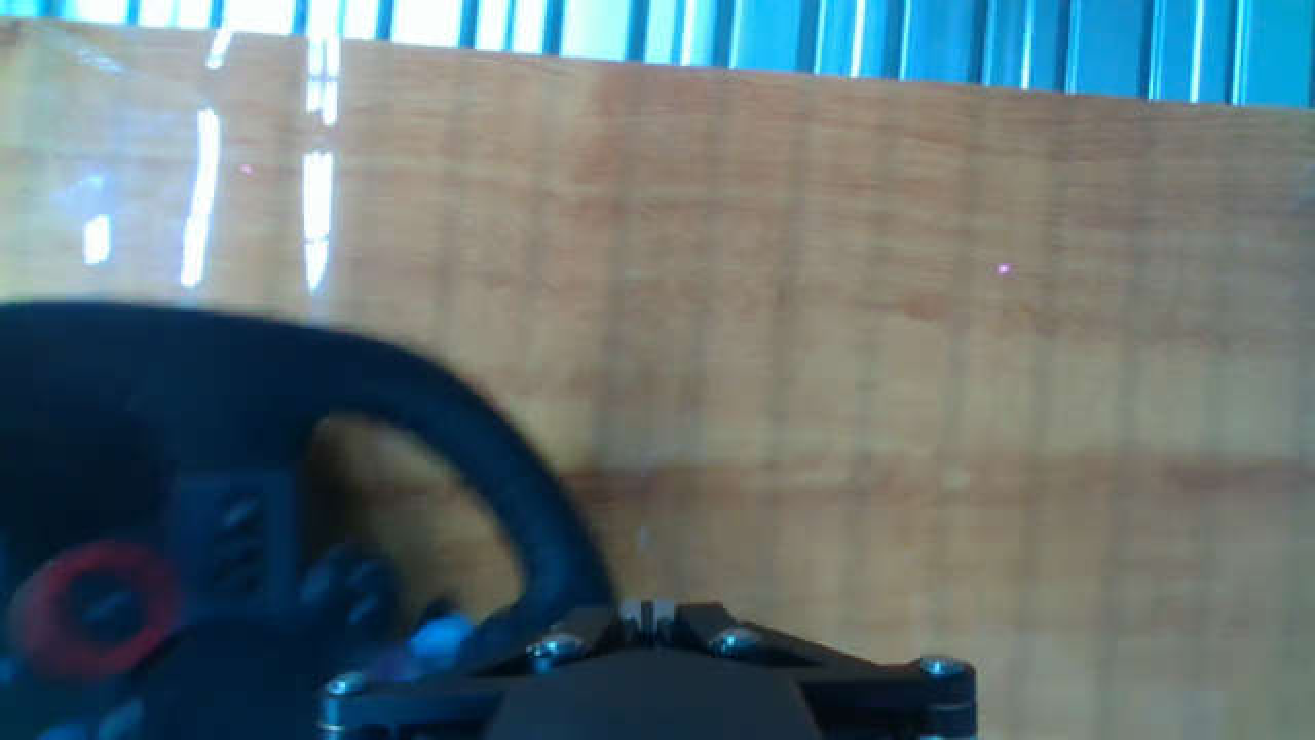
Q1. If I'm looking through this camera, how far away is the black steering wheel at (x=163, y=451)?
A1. 27.2 centimeters

